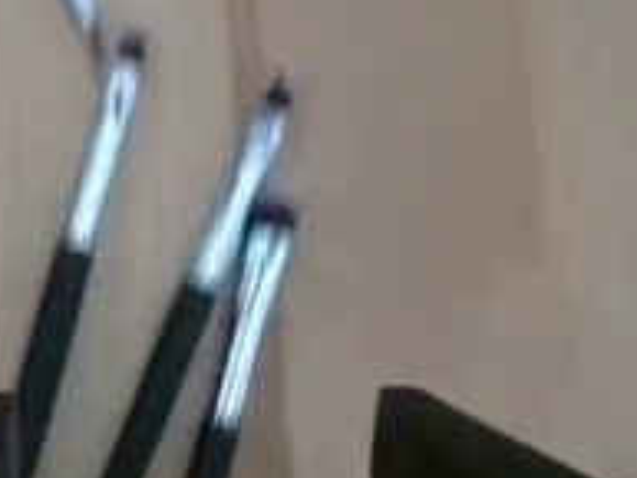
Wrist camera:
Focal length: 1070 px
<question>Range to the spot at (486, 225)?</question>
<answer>It's roughly 18.2 centimeters from the lens.</answer>
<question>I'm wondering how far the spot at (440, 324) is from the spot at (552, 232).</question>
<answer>It's about 2.5 centimeters.</answer>
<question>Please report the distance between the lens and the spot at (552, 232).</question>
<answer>18.6 centimeters or so.</answer>
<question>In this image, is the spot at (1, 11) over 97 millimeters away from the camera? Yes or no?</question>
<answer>Yes</answer>
